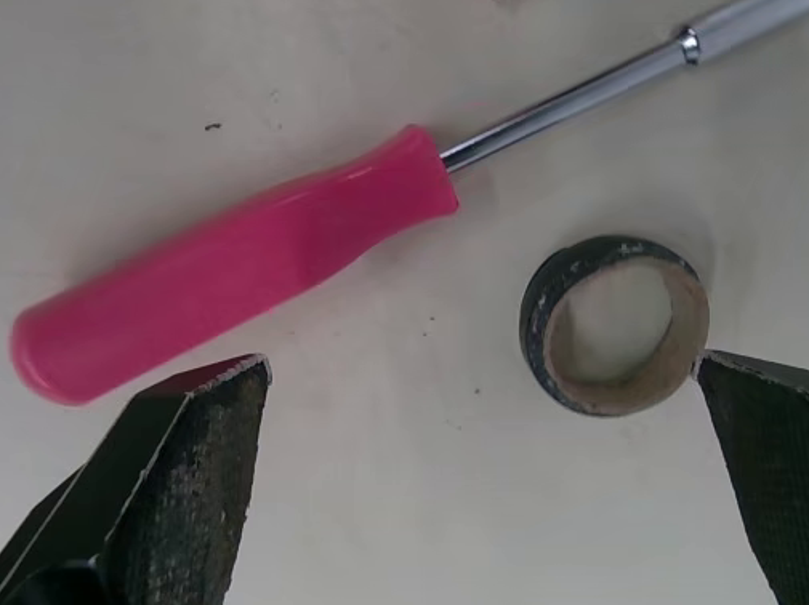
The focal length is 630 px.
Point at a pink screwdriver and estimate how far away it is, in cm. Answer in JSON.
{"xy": [93, 336], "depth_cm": 11.4}
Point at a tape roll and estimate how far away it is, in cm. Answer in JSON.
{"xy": [638, 391], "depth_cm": 14.9}
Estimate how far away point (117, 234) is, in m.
0.127
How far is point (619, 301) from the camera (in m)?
0.149
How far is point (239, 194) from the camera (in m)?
0.129
